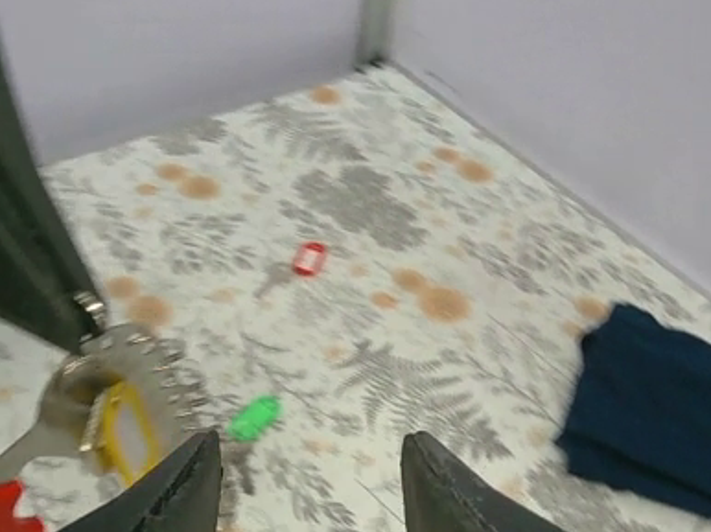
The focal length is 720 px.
With the picture turned half a revolution, where would the yellow-headed key at (120, 429) lie relative to the gripper, left or right?
[A] right [B] left
A
In the OpenGL convention, where the camera looks down the negative z axis, which object has the more negative z value, the yellow-headed key at (120, 429) or the green-headed key at (255, 418)?
[A] the green-headed key [B] the yellow-headed key
A
